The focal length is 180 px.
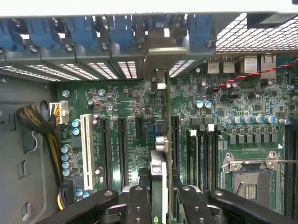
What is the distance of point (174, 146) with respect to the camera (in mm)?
217

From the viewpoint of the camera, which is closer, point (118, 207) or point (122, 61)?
point (118, 207)

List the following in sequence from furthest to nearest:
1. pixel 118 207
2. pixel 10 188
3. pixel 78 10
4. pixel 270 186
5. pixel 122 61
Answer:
1. pixel 270 186
2. pixel 10 188
3. pixel 122 61
4. pixel 118 207
5. pixel 78 10

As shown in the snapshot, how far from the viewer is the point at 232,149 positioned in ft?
0.735

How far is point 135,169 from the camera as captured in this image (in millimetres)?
220

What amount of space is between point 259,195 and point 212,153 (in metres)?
0.083

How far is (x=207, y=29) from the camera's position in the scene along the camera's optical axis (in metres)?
0.094

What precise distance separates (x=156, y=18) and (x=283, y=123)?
0.213m

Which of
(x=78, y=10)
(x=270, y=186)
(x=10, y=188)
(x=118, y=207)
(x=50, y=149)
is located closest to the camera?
(x=78, y=10)

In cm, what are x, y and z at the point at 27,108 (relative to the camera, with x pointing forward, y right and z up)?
(14.9, -9.9, 0.5)

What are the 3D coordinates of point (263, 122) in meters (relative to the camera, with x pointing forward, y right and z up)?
(0.222, 0.141, -0.009)

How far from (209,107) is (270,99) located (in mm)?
77

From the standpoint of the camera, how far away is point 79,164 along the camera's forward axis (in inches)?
8.59

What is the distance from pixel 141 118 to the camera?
0.214 m

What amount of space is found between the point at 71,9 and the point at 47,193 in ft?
0.653

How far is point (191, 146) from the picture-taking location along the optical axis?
0.210 metres

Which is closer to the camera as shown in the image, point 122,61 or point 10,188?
point 122,61

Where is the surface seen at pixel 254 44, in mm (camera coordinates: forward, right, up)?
(158, 93, 61)

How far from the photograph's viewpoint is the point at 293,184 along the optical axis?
0.753 ft

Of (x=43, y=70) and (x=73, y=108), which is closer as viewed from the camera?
(x=43, y=70)

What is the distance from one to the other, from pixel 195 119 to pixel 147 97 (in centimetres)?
6.2

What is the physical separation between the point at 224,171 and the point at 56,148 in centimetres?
20.0

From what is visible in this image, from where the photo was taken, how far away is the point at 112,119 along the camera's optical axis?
21.7cm
